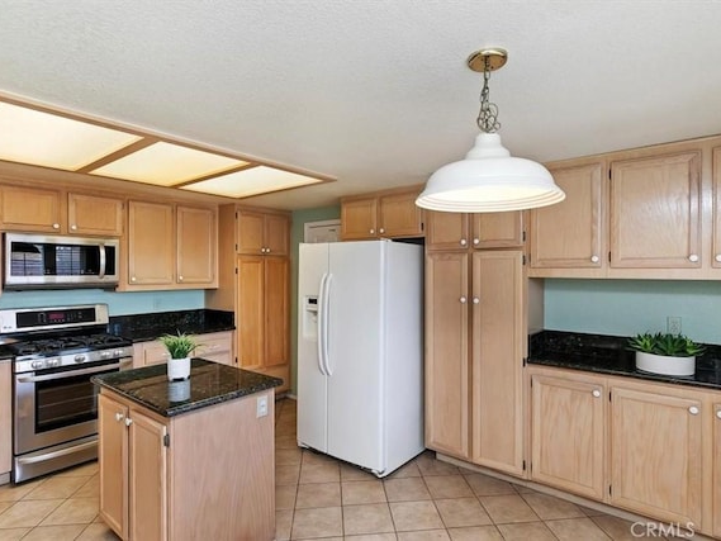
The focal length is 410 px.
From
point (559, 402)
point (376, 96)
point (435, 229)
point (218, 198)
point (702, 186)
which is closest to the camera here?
point (376, 96)

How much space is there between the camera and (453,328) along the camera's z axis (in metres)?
3.09

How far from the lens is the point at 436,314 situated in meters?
3.20

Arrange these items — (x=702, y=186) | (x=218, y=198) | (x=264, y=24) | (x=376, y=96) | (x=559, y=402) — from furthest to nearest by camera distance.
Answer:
1. (x=218, y=198)
2. (x=559, y=402)
3. (x=702, y=186)
4. (x=376, y=96)
5. (x=264, y=24)

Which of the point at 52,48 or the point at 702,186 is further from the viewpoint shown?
the point at 702,186

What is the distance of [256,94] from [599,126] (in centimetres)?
164

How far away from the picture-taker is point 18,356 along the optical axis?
9.71 ft

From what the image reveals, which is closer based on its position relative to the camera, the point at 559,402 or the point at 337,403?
the point at 559,402

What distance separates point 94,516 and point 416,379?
7.47ft

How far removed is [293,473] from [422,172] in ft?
7.93

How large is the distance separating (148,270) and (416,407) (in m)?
2.69

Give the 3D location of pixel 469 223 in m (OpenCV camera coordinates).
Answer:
(0.80, -0.34, 3.01)

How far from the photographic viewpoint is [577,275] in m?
2.58

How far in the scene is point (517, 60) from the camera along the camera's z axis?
1.39 meters

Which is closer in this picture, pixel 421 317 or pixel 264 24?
pixel 264 24

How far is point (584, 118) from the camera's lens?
6.27 ft

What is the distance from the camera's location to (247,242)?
4.37 metres

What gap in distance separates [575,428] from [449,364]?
0.93 m

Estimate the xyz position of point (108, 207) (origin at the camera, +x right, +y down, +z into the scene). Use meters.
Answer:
(-2.14, -0.54, 3.61)

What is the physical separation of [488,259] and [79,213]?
326 cm

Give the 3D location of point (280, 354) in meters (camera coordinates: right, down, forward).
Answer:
(-0.89, 0.94, 4.70)

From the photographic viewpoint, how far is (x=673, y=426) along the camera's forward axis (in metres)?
2.20

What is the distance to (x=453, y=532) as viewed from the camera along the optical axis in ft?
7.76
